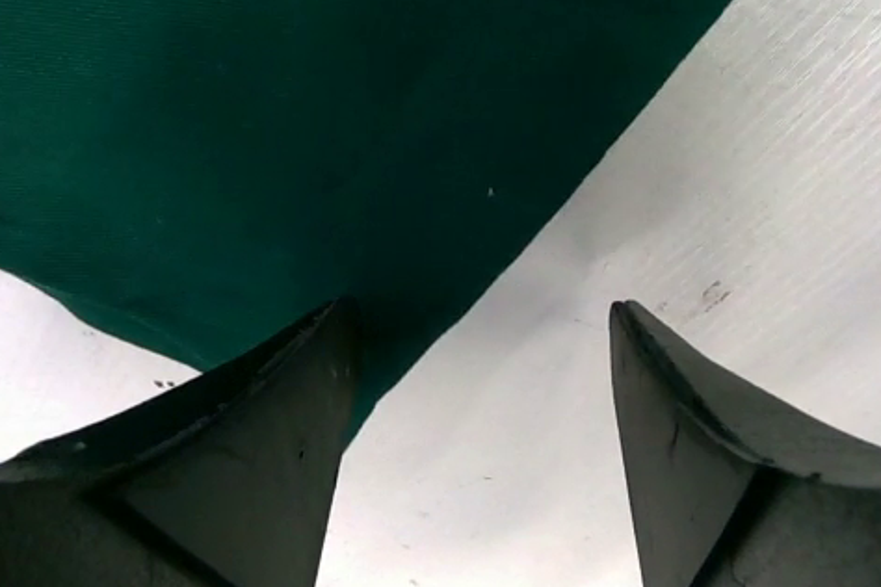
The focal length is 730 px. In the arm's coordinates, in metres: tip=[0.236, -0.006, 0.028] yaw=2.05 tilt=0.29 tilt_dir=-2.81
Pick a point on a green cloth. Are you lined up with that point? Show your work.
Green cloth: at (281, 45)
Where the gripper would land: (486, 269)
Error right in the image ≈ -0.035 m
Error up in the image ≈ 0.052 m
Image right, in the arm's axes = (cos(yaw), sin(yaw)) = (cos(2.05), sin(2.05)) = (-0.461, 0.887)
Image up, in the arm's axes = (-sin(yaw), cos(yaw)) = (-0.887, -0.461)
Move = error right × image right + error up × image up = -0.035 × (-0.461, 0.887) + 0.052 × (-0.887, -0.461) = (-0.030, -0.055) m
Goal = tip + move = (0.236, -0.006) + (-0.030, -0.055) = (0.206, -0.061) m
Length of the move = √((-0.030)² + (-0.055)²) = 0.063 m
Lined up (within 0.02 m)? 0.063 ≥ 0.02, so no
